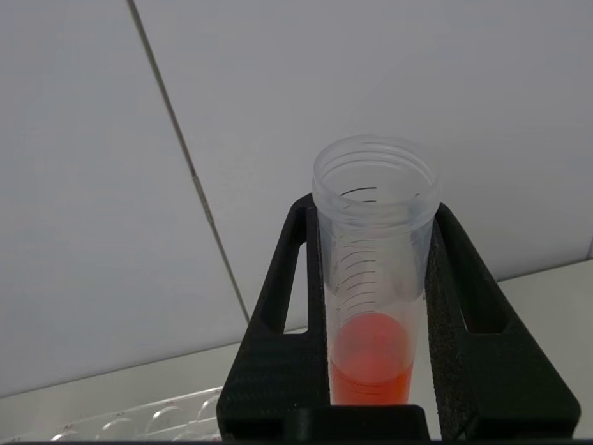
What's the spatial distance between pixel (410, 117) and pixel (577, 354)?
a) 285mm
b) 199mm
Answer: a
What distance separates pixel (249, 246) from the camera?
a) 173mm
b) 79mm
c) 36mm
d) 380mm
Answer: d
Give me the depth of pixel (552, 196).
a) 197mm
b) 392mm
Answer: b
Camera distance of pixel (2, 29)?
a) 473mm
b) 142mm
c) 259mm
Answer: c
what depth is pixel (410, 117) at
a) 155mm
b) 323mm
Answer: b
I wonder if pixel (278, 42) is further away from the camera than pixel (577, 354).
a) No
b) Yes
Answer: a
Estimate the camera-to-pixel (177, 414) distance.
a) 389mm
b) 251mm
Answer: a
